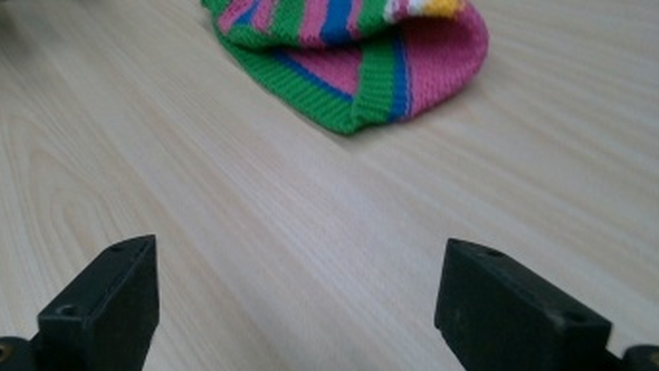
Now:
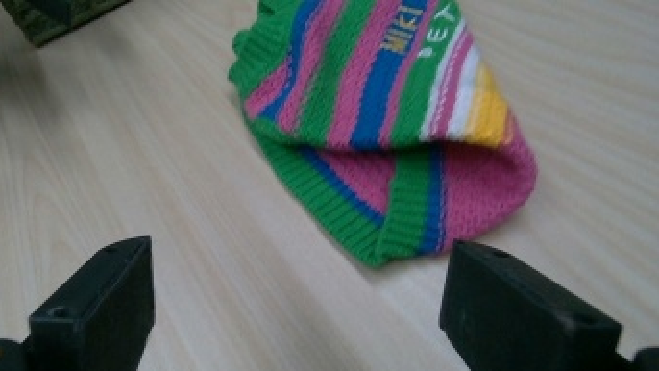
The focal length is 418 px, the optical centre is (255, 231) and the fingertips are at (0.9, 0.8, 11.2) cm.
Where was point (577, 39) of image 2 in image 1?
out of view
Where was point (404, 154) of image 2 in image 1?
[368, 44]
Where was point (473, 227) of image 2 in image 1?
[437, 91]
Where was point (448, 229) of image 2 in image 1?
[415, 95]
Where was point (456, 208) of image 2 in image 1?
[420, 78]
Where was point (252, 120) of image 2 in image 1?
[226, 33]
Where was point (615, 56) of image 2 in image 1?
out of view
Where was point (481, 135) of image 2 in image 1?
[438, 4]
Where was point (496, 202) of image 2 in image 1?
[455, 69]
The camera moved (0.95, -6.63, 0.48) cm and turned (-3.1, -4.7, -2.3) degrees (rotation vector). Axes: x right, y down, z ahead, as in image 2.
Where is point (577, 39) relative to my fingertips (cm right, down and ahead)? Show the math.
Same point in image 1: out of view, so can't triangulate
Depth ~ 21.9 cm
Right of the camera ~ 17.0 cm
Down from the camera ~ -10.2 cm
Offset = (right, down, depth) - fingertips = (17.0, -10.2, 21.9) - (0.9, 0.8, 11.2) = (16.1, -11.0, 10.7) cm
Between the fingers? no
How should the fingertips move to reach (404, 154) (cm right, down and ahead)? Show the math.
Same point in image 1: (368, 44)
Lens distortion: small
Without the rotation = (368, 44) rotated by (3.1, 4.7, 2.3) degrees = (418, 16)
Shift in y = 16 - 154 = -138 px
Pixels from centre = 16 - 231 = -215 px
Depth = (focal length * move down - pixels from centre * move ahead) / shift = (418 * (-6.63) - (-215) * 0.48) / (-138) = (-2771.34 - (-103.2)) / (-138) = -2668.14 / (-138) = 19.3 cm
Right of the camera = (x - centre x) * depth / focal length = (404 - 255) * 19.3 / 418 = 6.9 cm
Down from the camera = (y - centre y) * depth / focal length = (154 - 231) * 19.3 / 418 = -3.6 cm
Offset = (right, down, depth) - fingertips = (6.9, -3.6, 19.3) - (0.9, 0.8, 11.2) = (6.0, -4.4, 8.1) cm
Between the fingers? no
